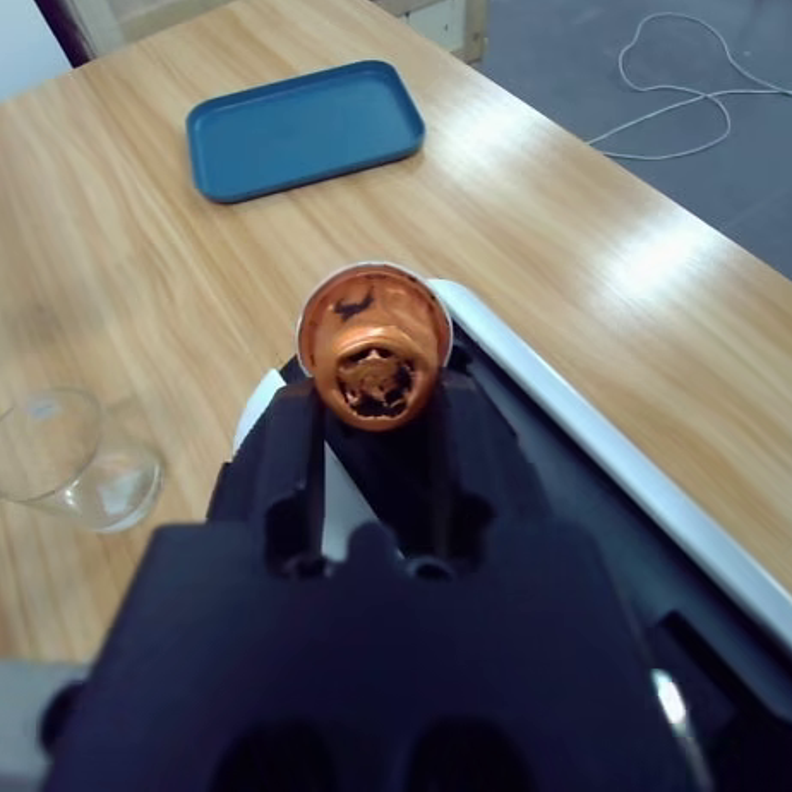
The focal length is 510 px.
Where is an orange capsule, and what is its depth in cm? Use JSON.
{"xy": [374, 333], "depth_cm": 10.1}
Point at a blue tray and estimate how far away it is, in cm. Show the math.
Position in the image: (290, 132)
Endpoints: (192, 159), (411, 101)
Apparent size = √((411 - 192)² + (159 - 101)²) = 227 px
Physical size ≈ 24.6 cm
Distance = focal length · physical size / apparent size = 510 · 24.6 / 227 = 55.3 cm
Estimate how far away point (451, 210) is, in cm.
47.9
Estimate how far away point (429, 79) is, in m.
0.585
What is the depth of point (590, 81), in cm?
179.4
